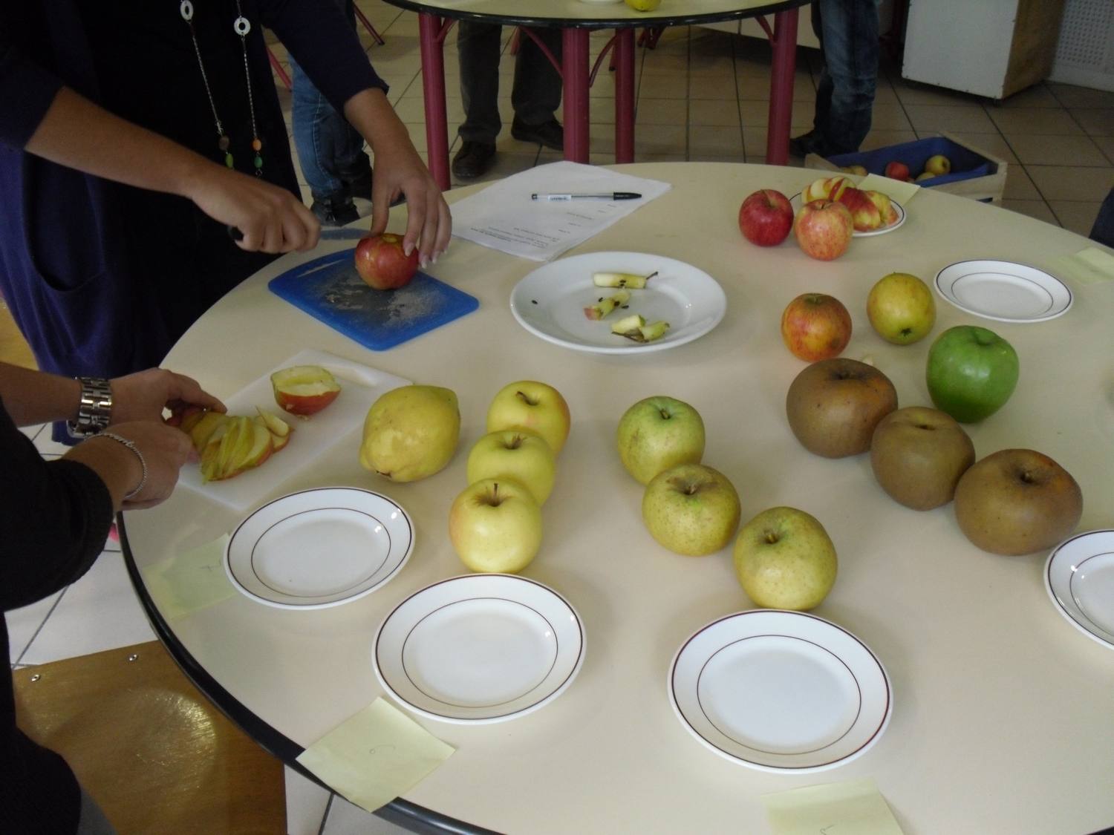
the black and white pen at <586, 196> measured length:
5.2 in
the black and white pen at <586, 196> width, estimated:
0.4 in
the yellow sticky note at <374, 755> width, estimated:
2.7 in
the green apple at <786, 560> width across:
2.9 in
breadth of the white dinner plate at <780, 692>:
6.1 in
